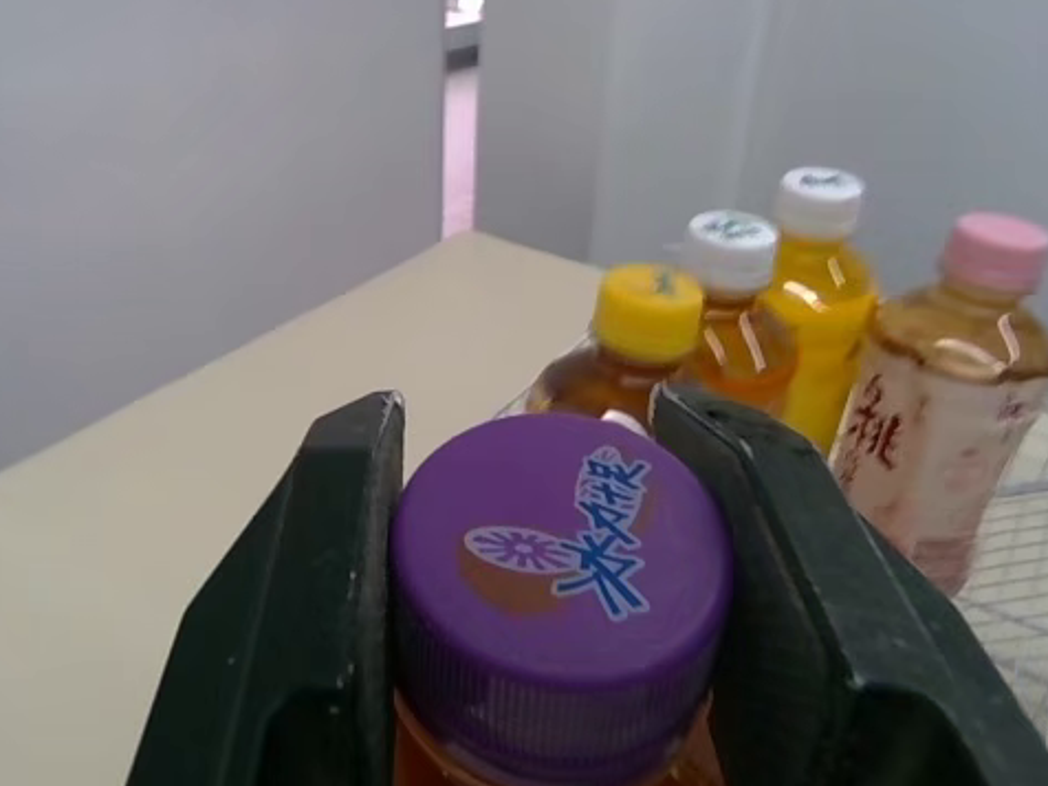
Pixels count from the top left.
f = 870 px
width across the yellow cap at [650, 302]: 3.2 cm.
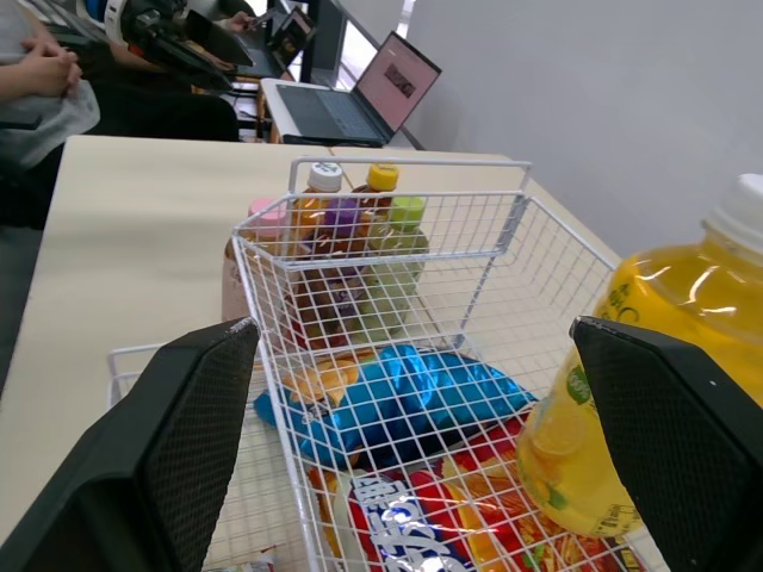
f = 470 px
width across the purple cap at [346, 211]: 2.8 cm.
